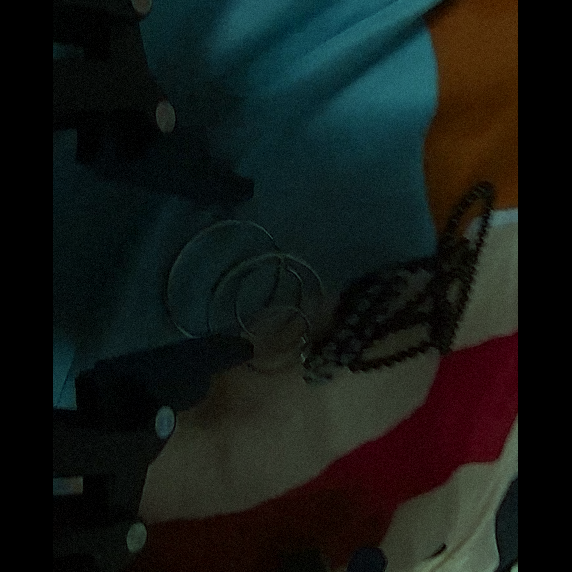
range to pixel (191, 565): 185 millimeters
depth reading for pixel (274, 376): 159 millimeters
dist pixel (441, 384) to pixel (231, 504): 144 millimeters
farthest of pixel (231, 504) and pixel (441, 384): pixel (441, 384)
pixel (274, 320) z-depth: 153 millimeters
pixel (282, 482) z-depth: 175 millimeters
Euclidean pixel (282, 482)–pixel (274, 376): 58 millimeters
